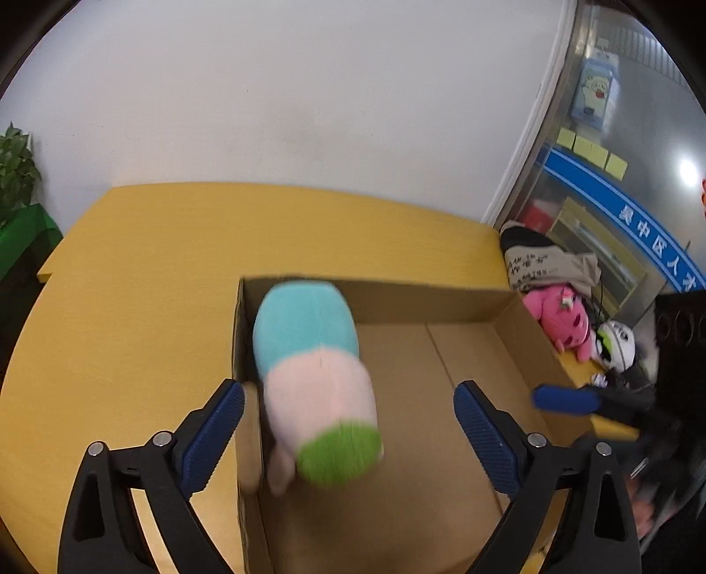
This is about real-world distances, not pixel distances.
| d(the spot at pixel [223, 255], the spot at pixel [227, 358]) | 8 inches |
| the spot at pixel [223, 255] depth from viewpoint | 16 inches |
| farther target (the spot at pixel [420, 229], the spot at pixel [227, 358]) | The spot at pixel [420, 229] |
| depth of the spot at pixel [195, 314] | 12 inches |
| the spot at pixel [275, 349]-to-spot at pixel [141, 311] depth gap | 3 inches |
